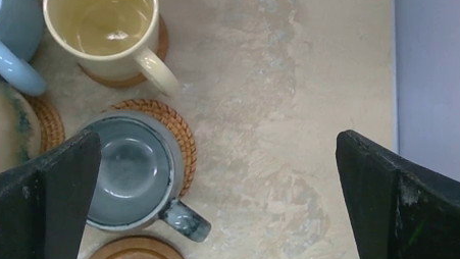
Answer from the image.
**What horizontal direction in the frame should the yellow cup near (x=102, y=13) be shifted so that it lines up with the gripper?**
right

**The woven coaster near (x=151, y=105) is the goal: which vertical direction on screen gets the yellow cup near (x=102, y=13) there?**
down

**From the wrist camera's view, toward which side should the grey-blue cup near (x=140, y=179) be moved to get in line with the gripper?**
right

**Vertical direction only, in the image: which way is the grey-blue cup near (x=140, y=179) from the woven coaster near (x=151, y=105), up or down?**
down

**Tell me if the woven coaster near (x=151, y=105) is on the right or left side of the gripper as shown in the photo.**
left

